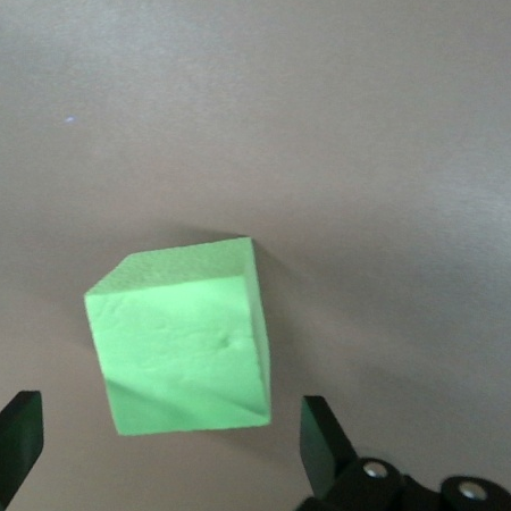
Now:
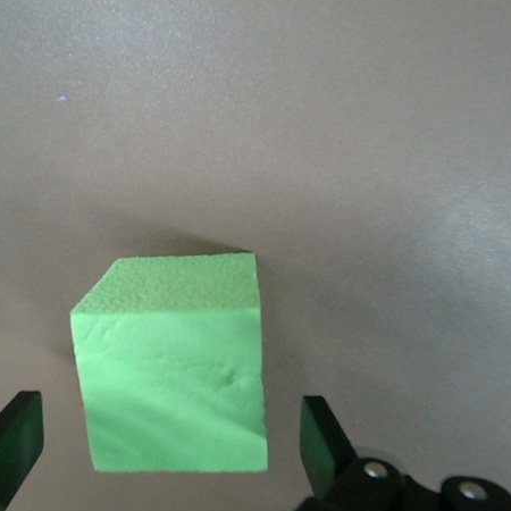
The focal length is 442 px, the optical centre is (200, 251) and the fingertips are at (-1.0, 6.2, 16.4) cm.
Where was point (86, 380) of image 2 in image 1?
[104, 353]
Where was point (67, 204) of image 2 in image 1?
[82, 210]
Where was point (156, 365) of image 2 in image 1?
[161, 334]
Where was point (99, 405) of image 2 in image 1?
[116, 375]
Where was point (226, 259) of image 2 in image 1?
[224, 244]
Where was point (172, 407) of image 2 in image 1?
[178, 371]
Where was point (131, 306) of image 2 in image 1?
[135, 285]
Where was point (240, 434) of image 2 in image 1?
[241, 393]
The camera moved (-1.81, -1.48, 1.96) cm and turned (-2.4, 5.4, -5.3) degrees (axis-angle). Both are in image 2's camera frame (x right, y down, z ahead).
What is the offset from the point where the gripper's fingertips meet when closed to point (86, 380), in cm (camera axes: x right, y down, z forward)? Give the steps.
Match in image 1: (104, 353)
Lens distortion: small
With the camera's turn undone = (104, 353) rotated by (2.4, -5.4, 5.3) degrees = (52, 325)
Disparity in y = 325 − 380 = -55 px
Pixels from centre = 325 − 251 = 74 px
Depth = (focal length × move down − pixels from centre × move ahead) / disparity = (442 × (-1.48) − 74 × 1.96) / (-55) = (-654.16 − 145.04) / (-55) = -799.2 / (-55) = 14.5 cm
Right of the camera = (x − centre x) × depth / focal length = (86 − 200) × 14.5 / 442 = -3.7 cm
Down from the camera = (y − centre y) × depth / focal length = (380 − 251) × 14.5 / 442 = 4.2 cm
Offset = (right, down, depth) − fingertips = (-3.7, 4.2, 14.5) − (-1.0, 6.2, 16.4) = (-2.7, -2.0, -1.9) cm
Between the fingers? no
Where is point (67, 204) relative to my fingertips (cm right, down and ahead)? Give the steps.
Match in image 1: (82, 210)
Lens distortion: small
With the camera's turn undone = (82, 210) rotated by (2.4, -5.4, 5.3) degrees = (41, 177)
Disparity in y = 177 − 204 = -27 px
Pixels from centre = 177 − 251 = -74 px
Depth = (focal length × move down − pixels from centre × move ahead) / disparity = (442 × (-1.48) − (-74) × 1.96) / (-27) = (-654.16 − (-145.04)) / (-27) = -509.12 / (-27) = 18.9 cm
Right of the camera = (x − centre x) × depth / focal length = (67 − 200) × 18.9 / 442 = -5.7 cm
Down from the camera = (y − centre y) × depth / focal length = (204 − 251) × 18.9 / 442 = -2.0 cm
Offset = (right, down, depth) − fingertips = (-5.7, -2.0, 18.9) − (-1.0, 6.2, 16.4) = (-4.7, -8.2, 2.5) cm
Between the fingers? no
